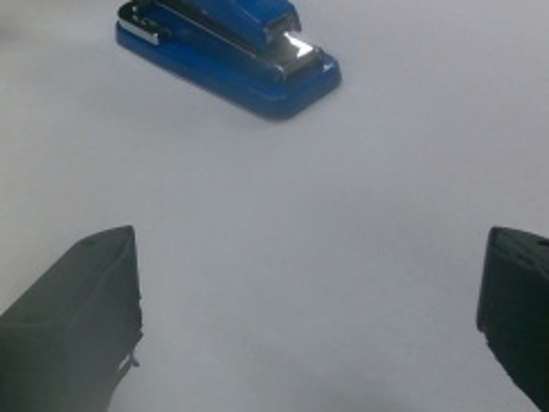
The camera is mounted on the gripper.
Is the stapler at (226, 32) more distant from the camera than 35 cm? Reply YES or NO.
NO

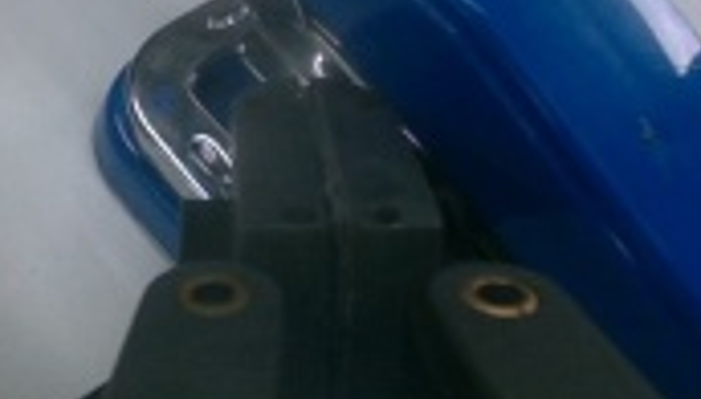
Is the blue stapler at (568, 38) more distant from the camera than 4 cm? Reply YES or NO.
YES

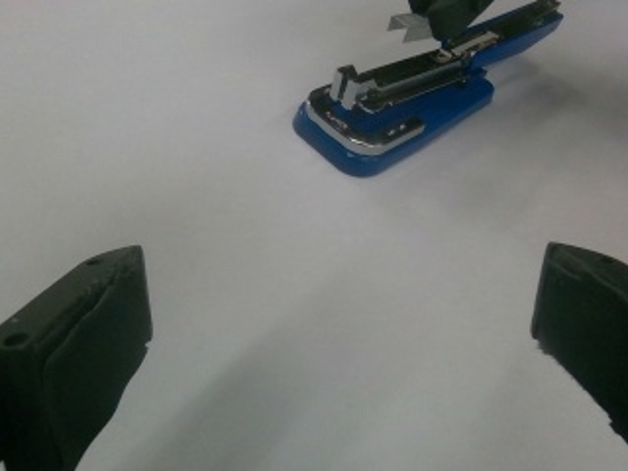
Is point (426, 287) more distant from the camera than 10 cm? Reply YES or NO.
YES

